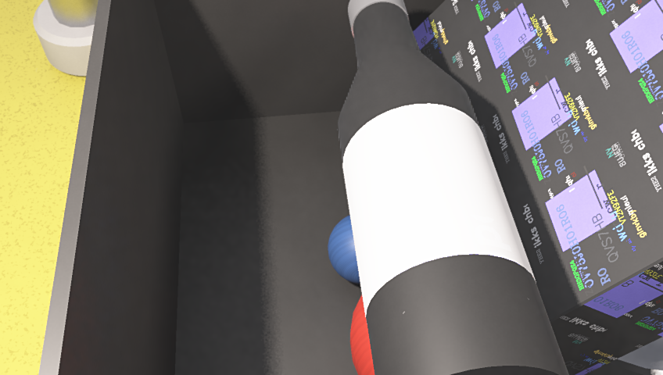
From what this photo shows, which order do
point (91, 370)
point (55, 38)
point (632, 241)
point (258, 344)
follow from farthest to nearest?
1. point (55, 38)
2. point (258, 344)
3. point (632, 241)
4. point (91, 370)

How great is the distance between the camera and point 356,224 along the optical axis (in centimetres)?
26.9

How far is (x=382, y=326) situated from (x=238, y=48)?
0.256 m

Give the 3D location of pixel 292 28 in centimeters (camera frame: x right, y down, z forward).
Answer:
(-2.3, -9.5, 43.1)

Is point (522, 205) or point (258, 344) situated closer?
point (522, 205)

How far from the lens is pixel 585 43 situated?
0.308 meters

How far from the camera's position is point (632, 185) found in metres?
0.266

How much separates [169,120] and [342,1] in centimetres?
12.3

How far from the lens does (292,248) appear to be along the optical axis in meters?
0.422

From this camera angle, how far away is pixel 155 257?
1.145 feet

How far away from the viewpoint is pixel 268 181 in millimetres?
453

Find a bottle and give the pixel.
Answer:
[432, 218]

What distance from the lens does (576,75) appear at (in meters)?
0.305

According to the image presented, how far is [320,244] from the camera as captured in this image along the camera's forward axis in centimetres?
42.3

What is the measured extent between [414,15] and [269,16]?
0.087 metres

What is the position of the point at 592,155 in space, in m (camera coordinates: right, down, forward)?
(0.103, -0.013, 0.285)

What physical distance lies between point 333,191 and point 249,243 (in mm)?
63

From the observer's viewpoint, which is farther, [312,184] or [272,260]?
[312,184]
